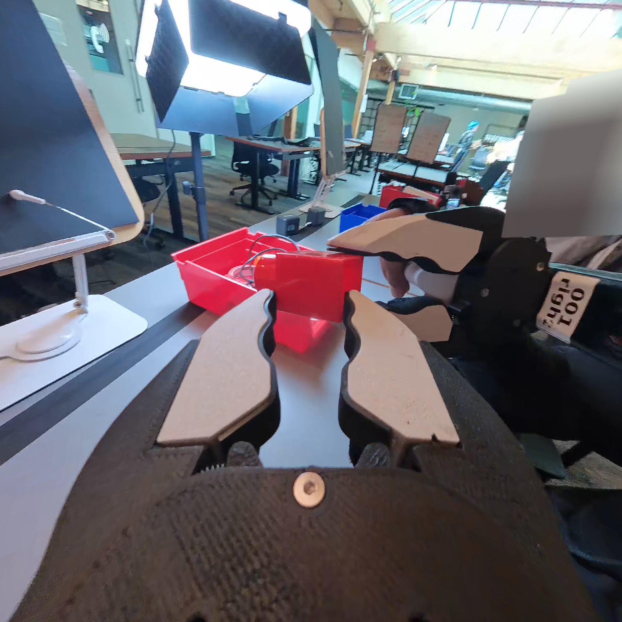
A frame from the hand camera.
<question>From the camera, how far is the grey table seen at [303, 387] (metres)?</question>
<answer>0.40</answer>
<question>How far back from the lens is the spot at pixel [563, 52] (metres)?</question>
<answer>4.45</answer>
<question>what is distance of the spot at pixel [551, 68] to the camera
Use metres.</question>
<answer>4.65</answer>
